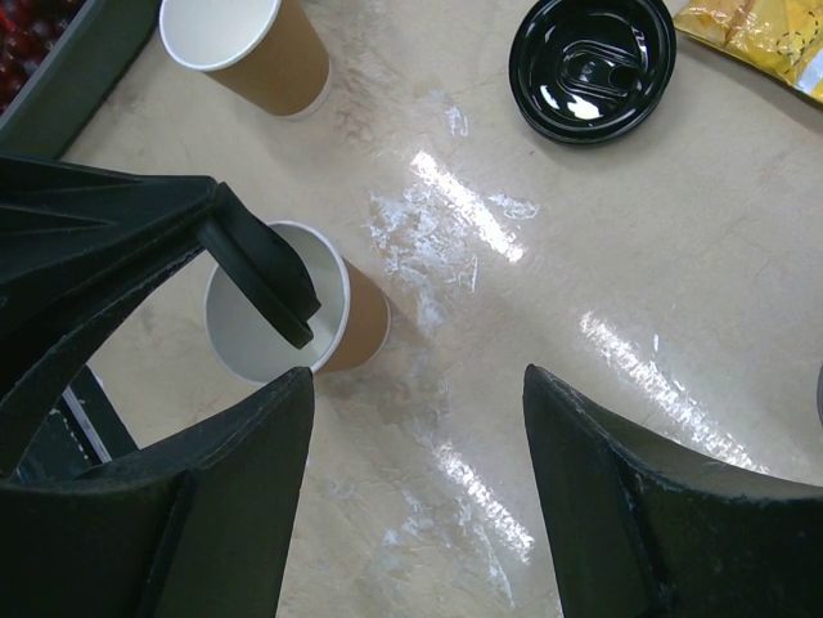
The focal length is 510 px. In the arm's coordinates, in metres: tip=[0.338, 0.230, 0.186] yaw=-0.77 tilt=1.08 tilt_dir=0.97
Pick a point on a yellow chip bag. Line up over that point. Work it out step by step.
Yellow chip bag: pixel (776, 35)
Spot straight below the gripper: (506, 394)
Error right in the image ≈ 0.154 m
Error up in the image ≈ 0.186 m
Image right, in the arm's axes = (cos(yaw), sin(yaw)) = (cos(-0.77), sin(-0.77)) = (0.718, -0.696)
Image up, in the arm's axes = (-sin(yaw), cos(yaw)) = (0.696, 0.718)
Move = error right * image right + error up * image up = 0.154 * (0.718, -0.696) + 0.186 * (0.696, 0.718) = (0.240, 0.026) m
New position = tip + move = (0.338, 0.230) + (0.240, 0.026) = (0.578, 0.256) m
Length of the move = sqrt(0.240^2 + 0.026^2) = 0.241 m
Already lined up (within 0.02 m)? 0.241 >= 0.02, so no
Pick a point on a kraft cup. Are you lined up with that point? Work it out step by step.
Kraft cup: pixel (261, 48)
Spot straight below the gripper: (506, 394)
Error right in the image ≈ -0.124 m
Error up in the image ≈ 0.200 m
Image right, in the arm's axes = (cos(yaw), sin(yaw)) = (cos(-0.77), sin(-0.77)) = (0.718, -0.696)
Image up, in the arm's axes = (-sin(yaw), cos(yaw)) = (0.696, 0.718)
Move = error right * image right + error up * image up = -0.124 * (0.718, -0.696) + 0.200 * (0.696, 0.718) = (0.050, 0.230) m
New position = tip + move = (0.338, 0.230) + (0.050, 0.230) = (0.388, 0.460) m
Length of the move = sqrt(0.050^2 + 0.230^2) = 0.235 m
Lined up (within 0.02 m)? 0.235 >= 0.02, so no
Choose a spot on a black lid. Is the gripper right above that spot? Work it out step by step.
Black lid: pixel (593, 61)
Spot straight below the gripper: (506, 394)
Error right in the image ≈ 0.062 m
Error up in the image ≈ 0.193 m
Image right, in the arm's axes = (cos(yaw), sin(yaw)) = (cos(-0.77), sin(-0.77)) = (0.718, -0.696)
Image up, in the arm's axes = (-sin(yaw), cos(yaw)) = (0.696, 0.718)
Move = error right * image right + error up * image up = 0.062 * (0.718, -0.696) + 0.193 * (0.696, 0.718) = (0.179, 0.095) m
New position = tip + move = (0.338, 0.230) + (0.179, 0.095) = (0.517, 0.325) m
Length of the move = sqrt(0.179^2 + 0.095^2) = 0.203 m
Lined up (within 0.02 m)? 0.203 >= 0.02, so no
